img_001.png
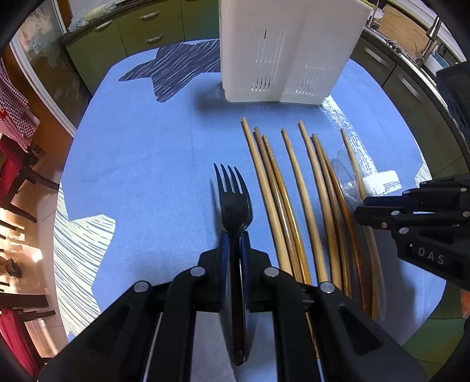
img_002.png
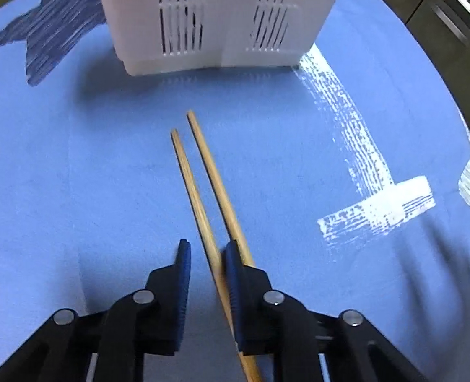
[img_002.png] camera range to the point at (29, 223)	11.6 cm
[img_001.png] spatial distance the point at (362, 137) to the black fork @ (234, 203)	19.6 cm
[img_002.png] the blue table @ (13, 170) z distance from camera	12.2 cm
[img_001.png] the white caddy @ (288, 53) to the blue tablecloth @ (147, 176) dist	18.1 cm
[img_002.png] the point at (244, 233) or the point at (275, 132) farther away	the point at (275, 132)
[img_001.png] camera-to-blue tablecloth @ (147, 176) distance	15.8 cm
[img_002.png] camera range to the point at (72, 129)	13.8 cm
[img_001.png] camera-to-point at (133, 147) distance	16.9 cm
